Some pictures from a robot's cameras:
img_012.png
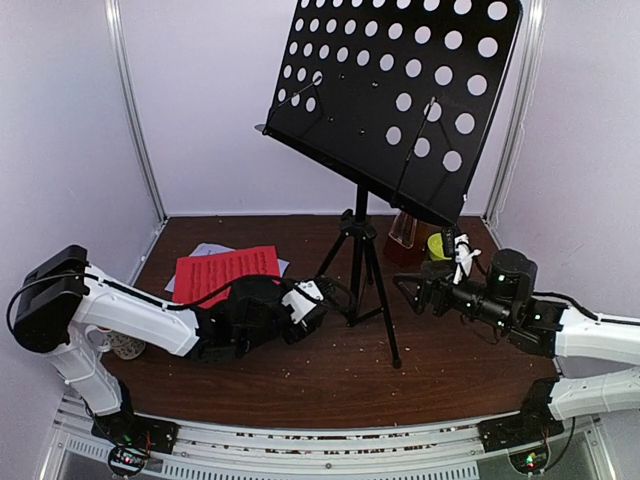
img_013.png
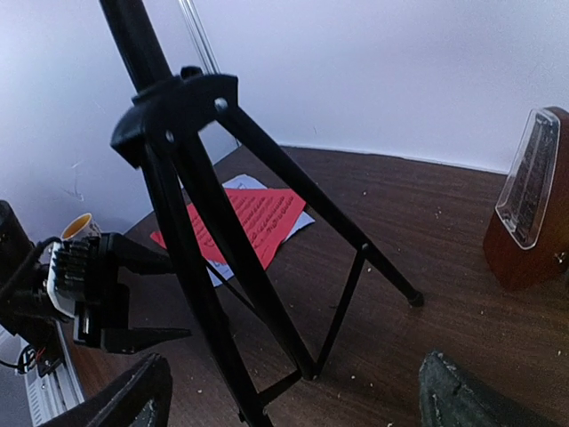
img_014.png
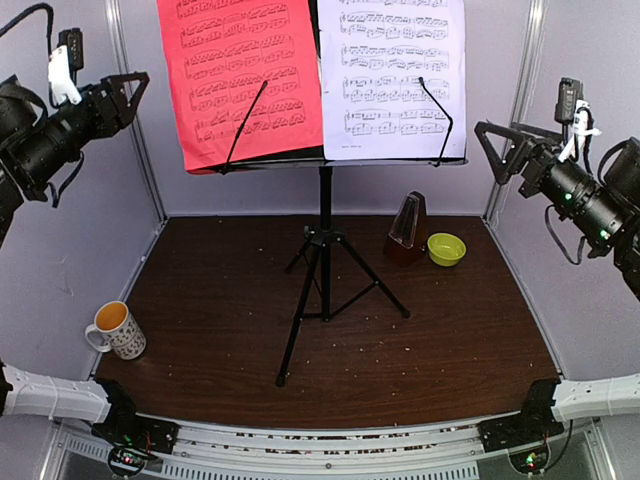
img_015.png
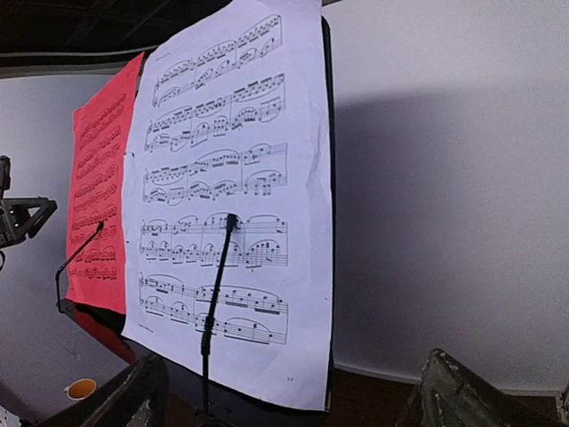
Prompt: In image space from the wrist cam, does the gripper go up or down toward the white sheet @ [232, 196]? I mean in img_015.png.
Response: Up

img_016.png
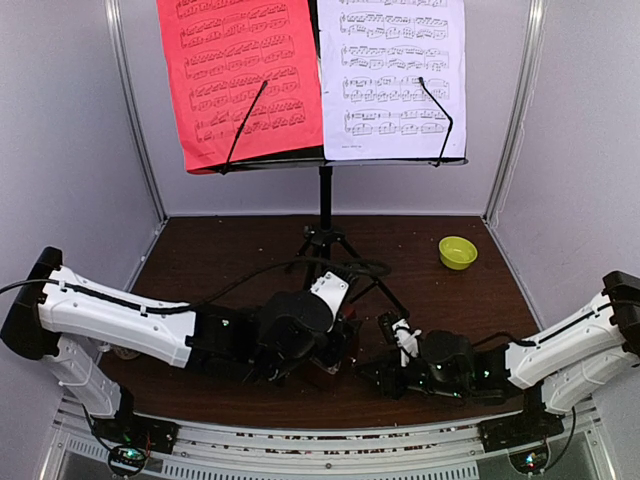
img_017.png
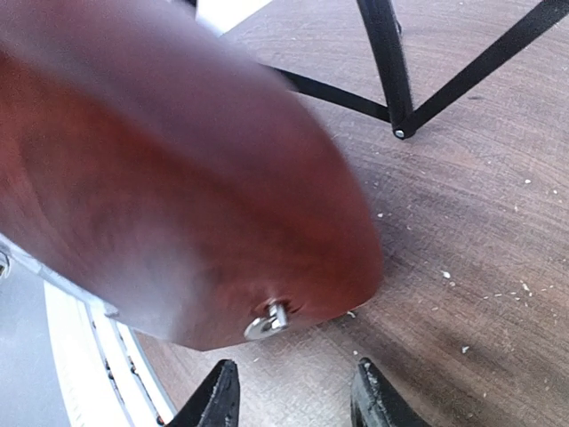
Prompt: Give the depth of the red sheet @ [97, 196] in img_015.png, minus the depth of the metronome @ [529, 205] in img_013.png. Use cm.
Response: 6.9 centimeters

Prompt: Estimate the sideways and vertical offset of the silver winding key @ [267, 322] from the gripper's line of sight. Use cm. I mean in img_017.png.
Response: 1.0 centimeters left, 0.6 centimeters up

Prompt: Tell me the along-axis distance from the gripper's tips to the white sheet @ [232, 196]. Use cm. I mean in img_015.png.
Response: 12.0 centimeters

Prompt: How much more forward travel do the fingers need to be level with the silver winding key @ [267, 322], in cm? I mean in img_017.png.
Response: 1.9 centimeters

